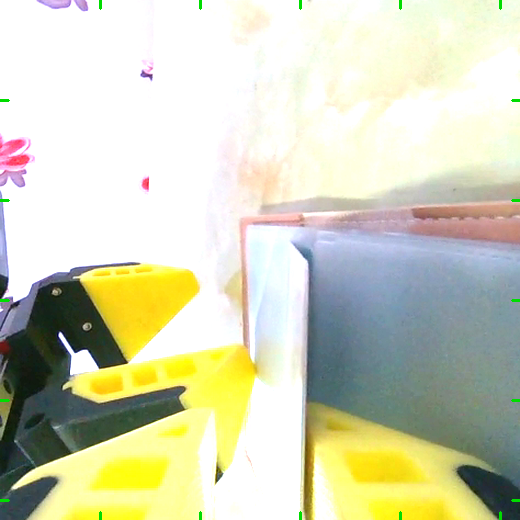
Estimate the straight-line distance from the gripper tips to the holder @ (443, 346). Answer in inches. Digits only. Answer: 1.7
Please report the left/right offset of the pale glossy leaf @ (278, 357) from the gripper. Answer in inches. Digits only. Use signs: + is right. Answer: +0.3
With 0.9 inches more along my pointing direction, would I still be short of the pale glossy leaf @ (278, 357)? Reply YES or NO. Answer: YES
